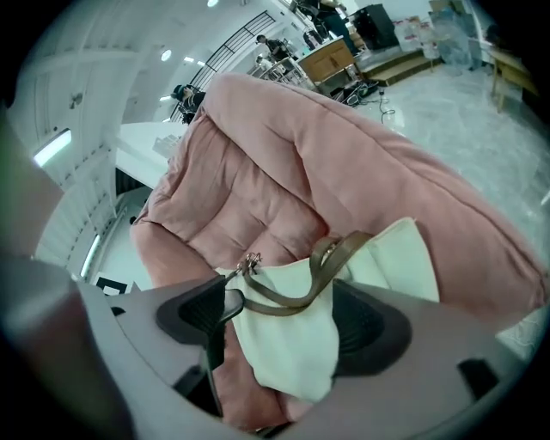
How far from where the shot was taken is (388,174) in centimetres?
11.0

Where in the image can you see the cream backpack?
(284, 344)

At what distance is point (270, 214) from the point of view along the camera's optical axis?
0.330 meters

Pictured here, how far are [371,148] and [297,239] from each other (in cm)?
25.0

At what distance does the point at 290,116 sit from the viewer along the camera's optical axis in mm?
175

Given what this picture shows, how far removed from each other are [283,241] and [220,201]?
8.17 inches

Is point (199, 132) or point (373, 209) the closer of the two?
point (373, 209)

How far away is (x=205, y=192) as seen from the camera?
0.323 m

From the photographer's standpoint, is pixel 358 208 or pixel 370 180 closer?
pixel 370 180

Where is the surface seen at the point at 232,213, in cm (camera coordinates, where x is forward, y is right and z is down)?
(35.5, -12.3, -1.0)

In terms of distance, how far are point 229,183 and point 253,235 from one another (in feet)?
0.524

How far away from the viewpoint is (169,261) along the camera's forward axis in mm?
316

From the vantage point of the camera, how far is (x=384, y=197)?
0.117 meters

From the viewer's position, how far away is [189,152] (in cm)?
28.1

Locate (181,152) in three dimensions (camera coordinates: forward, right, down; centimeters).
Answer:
(28.0, -25.1, -17.2)

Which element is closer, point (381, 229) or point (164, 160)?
point (381, 229)

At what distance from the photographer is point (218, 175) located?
1.033 ft

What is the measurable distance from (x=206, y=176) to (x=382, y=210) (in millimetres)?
368
